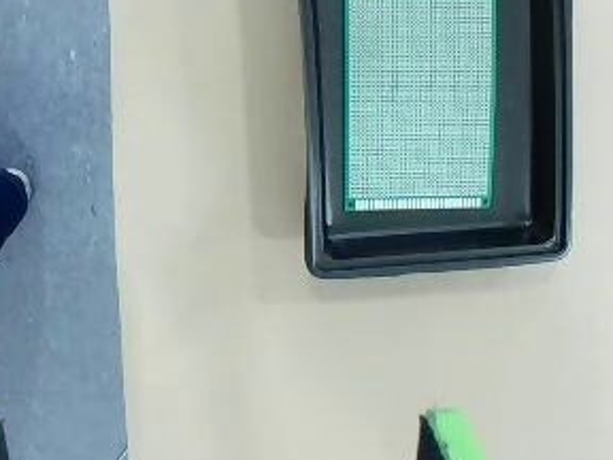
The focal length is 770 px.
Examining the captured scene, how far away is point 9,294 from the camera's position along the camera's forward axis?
1.320m

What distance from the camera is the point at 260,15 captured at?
0.377 m

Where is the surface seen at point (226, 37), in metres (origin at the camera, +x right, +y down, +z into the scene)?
(-0.039, -0.098, 0.378)

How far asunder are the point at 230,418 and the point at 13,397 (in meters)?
1.093

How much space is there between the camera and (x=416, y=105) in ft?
1.287

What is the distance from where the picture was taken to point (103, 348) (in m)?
1.357

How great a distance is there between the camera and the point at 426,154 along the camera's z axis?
400 mm

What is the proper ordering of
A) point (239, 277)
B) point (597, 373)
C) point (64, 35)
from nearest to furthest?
point (239, 277)
point (597, 373)
point (64, 35)

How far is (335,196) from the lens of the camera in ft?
1.318

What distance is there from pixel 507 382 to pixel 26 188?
3.241 ft

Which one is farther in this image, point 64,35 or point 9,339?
point 9,339

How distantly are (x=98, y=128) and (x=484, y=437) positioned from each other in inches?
38.19

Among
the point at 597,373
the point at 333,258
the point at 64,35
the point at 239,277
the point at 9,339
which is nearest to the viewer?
the point at 333,258

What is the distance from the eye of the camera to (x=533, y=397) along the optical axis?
0.447 meters

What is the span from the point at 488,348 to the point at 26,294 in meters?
1.078

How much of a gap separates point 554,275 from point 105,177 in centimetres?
98.2

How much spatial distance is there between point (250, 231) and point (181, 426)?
12.6cm

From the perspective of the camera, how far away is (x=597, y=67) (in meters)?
0.397

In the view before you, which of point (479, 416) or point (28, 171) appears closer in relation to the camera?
point (479, 416)

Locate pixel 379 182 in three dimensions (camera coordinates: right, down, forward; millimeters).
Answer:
(39, -25, 402)

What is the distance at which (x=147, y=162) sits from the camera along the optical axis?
15.44 inches

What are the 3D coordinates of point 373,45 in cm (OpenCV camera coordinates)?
(3.5, -9.3, 38.2)

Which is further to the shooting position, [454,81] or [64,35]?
[64,35]
